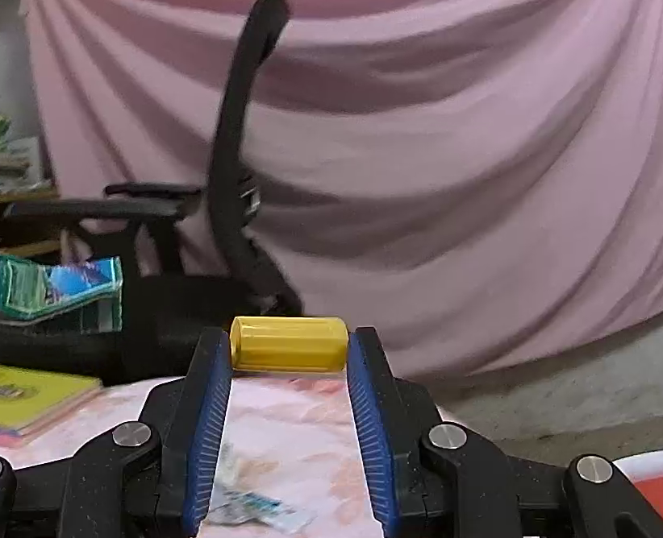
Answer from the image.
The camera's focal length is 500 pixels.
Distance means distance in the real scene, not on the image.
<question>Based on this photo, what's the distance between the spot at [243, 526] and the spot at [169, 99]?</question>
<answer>1.020 m.</answer>
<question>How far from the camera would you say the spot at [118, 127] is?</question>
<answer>1.087 m.</answer>
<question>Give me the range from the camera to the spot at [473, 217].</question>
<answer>1.074 m.</answer>
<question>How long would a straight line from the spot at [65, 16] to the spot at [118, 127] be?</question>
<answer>0.364 m.</answer>
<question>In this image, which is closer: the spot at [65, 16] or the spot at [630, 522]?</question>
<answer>The spot at [630, 522].</answer>
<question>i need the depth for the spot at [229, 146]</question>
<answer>0.654 m.</answer>
